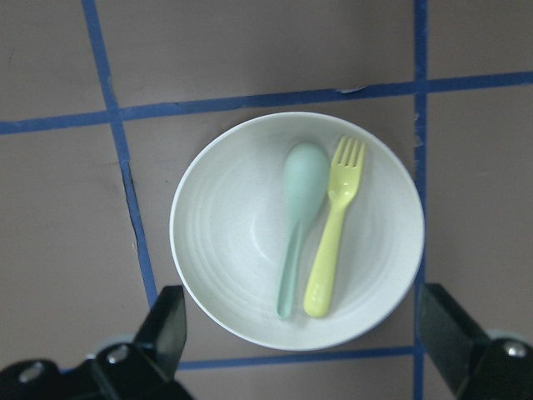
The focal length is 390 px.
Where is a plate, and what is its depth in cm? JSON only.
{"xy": [229, 241], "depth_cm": 33.5}
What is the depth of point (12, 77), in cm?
29.8
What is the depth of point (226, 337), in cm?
36.9
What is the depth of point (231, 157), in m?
0.314
